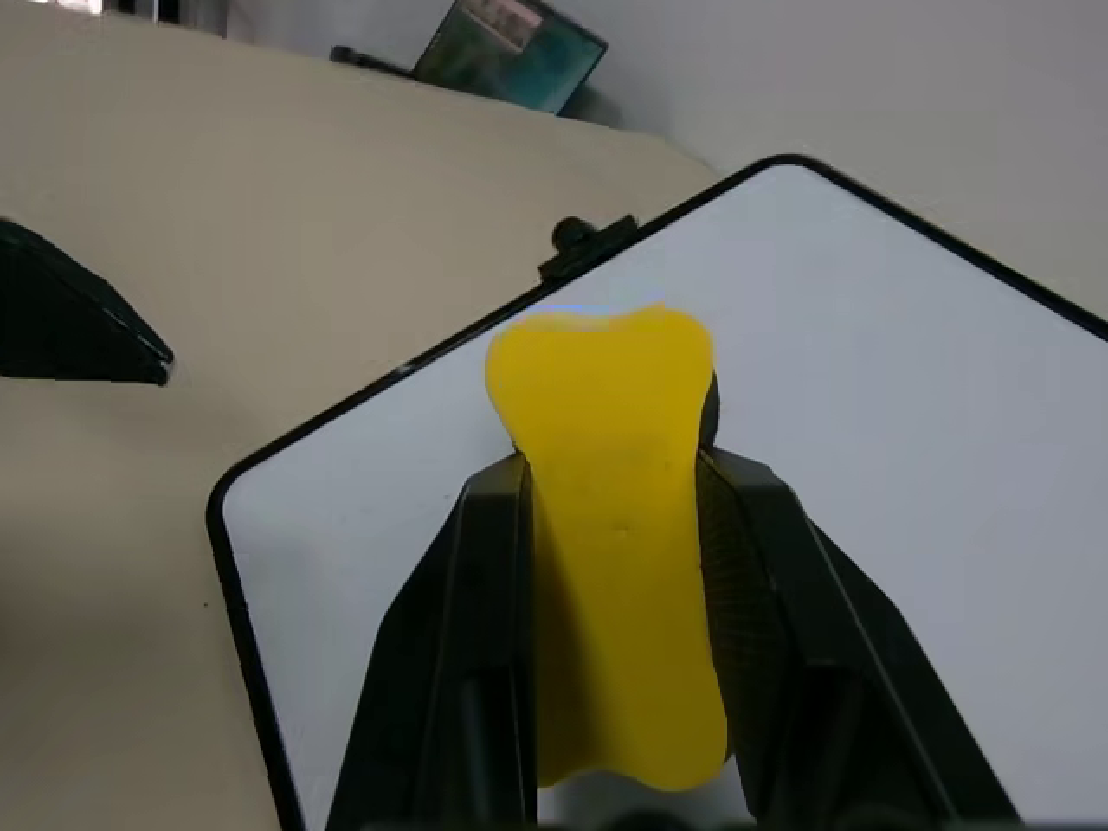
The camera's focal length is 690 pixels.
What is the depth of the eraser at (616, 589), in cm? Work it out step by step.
True size ≈ 6.5 cm
Opposite edges: (595, 317), (632, 778)
Apparent size = √((632 - 595)² + (778 - 317)²) = 462 px
Depth = focal length · true size / apparent size = 690 · 6.5 / 462 = 9.7 cm
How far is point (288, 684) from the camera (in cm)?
15.5
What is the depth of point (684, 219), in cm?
22.1
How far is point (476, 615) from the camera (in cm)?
6.6
